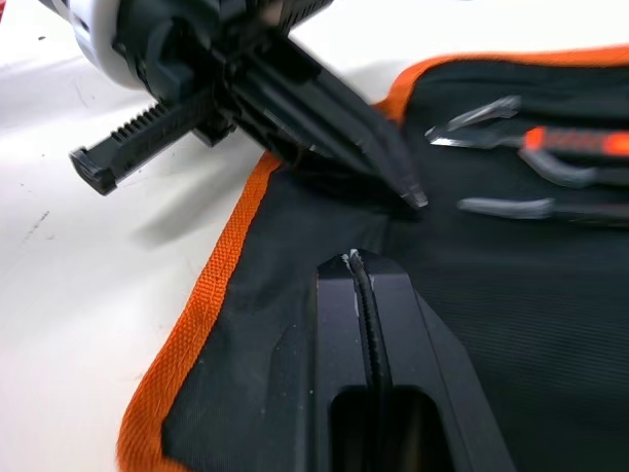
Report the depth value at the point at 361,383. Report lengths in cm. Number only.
5.8
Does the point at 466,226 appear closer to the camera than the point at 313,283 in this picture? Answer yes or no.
no
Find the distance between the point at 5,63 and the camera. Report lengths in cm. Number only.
27.0
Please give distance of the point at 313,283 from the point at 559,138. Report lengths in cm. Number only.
11.3
